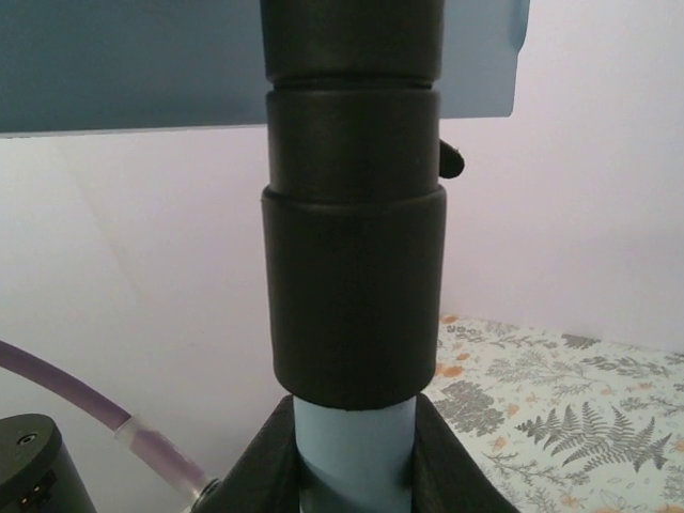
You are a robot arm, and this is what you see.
(1) Checking: how far is the black collar at (354, 278) from my camera right now? Roughly is fine. Write numbers in words.
Solution: Six centimetres.
(2) Camera distance of the surface at (382, 410)? Roughly is fine. Write numbers in words.
Solution: Seven centimetres.
(3) Quick one: the surface at (281, 235) or the surface at (603, 127), which is farther out from the camera?
Solution: The surface at (603, 127).
(4) The surface at (25, 122) — depth? Roughly is fine. Write numbers in words.
Solution: Seven centimetres.
(5) is the surface at (12, 127) further away than 10 centimetres from cam
Answer yes or no.
Solution: No.
(6) camera to the surface at (276, 58) longer than camera to the surface at (145, 288)? Answer yes or no.
Solution: No.
(7) The surface at (276, 58) is how far from the black collar at (354, 278)? Roughly is fine. Write numbers in words.
Solution: Three centimetres.
(8) If you stretched a string from the surface at (145, 288) straight to the surface at (382, 410), how long would it be? Roughly is fine. Write numbers in words.
Solution: Sixty-nine centimetres.
